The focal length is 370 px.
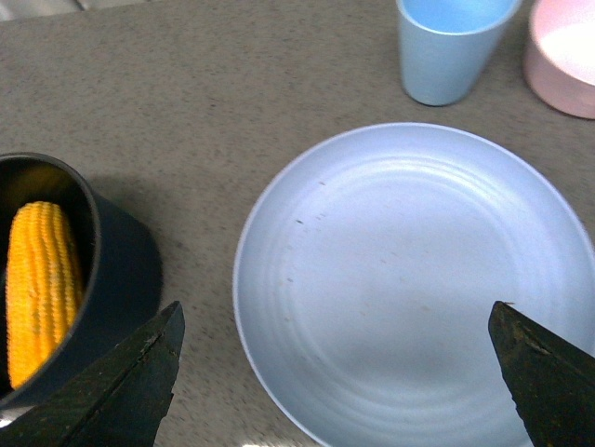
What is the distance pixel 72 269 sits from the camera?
280 mm

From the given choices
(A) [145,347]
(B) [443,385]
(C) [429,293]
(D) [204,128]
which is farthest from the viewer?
(D) [204,128]

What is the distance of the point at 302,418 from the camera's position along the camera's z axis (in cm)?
21.5

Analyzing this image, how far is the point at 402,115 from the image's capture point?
12.16 inches

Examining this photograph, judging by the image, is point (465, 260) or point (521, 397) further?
point (465, 260)

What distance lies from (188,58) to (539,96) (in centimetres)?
32.5

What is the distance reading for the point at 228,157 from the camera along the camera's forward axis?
1.063ft

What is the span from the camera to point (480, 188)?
0.264 metres

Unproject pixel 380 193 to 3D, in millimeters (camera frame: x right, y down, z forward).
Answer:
(62, -26, 280)

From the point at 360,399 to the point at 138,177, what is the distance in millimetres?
259

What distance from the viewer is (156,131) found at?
350mm

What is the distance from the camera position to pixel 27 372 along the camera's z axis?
0.751 ft

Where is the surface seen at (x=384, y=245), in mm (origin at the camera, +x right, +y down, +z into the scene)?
(62, 12, 265)

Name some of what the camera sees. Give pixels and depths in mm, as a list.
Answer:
- light blue cup (446,47): 242 mm
- plate (409,280): 254 mm
- pink bowl (567,56): 299 mm

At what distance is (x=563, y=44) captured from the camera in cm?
30.2

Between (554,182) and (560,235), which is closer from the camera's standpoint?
(560,235)

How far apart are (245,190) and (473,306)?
0.625ft

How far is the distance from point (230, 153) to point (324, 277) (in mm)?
141
